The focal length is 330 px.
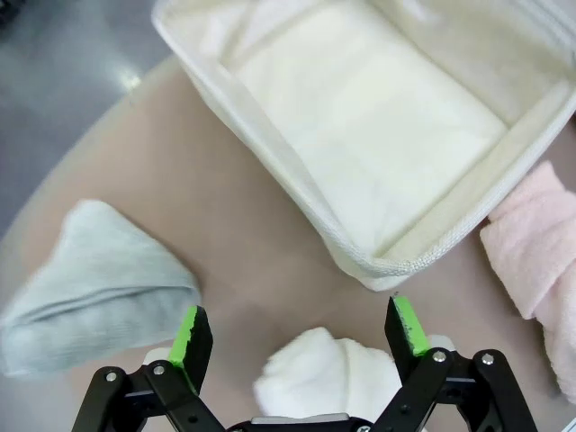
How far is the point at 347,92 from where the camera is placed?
0.295m

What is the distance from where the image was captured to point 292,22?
31.4 cm

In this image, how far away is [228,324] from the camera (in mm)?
291

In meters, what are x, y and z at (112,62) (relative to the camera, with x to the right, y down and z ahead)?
(-1.053, -0.949, 1.610)

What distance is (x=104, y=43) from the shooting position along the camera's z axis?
1.671 meters

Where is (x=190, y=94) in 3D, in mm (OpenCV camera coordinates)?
(-108, -140, 333)

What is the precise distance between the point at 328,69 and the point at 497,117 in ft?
0.576

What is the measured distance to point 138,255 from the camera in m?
0.252

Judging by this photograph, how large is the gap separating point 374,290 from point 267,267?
9.7 cm

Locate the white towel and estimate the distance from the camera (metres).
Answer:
(326, 377), 0.208 metres

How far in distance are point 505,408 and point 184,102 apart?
0.369 meters

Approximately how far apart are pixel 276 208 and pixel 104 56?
2.037m

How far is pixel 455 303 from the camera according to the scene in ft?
0.835

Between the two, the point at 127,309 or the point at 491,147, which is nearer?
the point at 127,309

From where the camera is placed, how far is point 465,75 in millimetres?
258

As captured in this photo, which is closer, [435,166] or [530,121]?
[530,121]

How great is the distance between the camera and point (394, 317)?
0.427 ft

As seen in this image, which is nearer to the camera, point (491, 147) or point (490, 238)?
point (490, 238)
